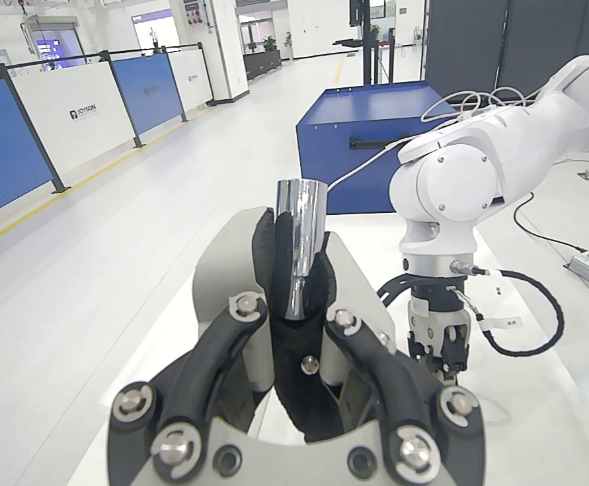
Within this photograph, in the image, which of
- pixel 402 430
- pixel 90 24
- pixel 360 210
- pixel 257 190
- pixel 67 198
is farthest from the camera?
pixel 90 24

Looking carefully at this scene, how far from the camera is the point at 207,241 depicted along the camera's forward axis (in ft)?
6.477

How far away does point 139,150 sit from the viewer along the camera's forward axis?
418.2 centimetres

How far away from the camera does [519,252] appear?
1.559m

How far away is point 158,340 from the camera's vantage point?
0.478m

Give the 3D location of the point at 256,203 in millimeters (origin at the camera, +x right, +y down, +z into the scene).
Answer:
(-287, -296, 2376)

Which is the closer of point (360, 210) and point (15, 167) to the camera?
point (360, 210)

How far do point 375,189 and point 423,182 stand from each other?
532 millimetres

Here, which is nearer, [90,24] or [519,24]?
[519,24]

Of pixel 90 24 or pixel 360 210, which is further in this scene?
pixel 90 24

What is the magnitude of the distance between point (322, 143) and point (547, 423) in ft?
2.237

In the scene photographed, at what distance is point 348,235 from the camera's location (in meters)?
0.730

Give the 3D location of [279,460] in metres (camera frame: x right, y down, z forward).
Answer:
(-0.003, 0.042, 0.061)

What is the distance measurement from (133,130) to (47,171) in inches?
58.39

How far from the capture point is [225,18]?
5.419 meters

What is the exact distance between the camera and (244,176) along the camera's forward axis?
9.447 ft

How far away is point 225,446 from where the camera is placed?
64 millimetres

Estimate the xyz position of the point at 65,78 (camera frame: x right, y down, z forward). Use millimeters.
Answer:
(-2404, -1728, 3195)

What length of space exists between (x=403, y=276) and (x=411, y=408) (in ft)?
0.933

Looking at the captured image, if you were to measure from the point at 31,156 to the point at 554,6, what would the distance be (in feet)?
17.186

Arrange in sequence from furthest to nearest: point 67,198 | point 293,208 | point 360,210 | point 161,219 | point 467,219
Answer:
1. point 67,198
2. point 161,219
3. point 360,210
4. point 467,219
5. point 293,208

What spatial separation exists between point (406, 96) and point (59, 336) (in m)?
1.775

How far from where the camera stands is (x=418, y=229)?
0.346 metres
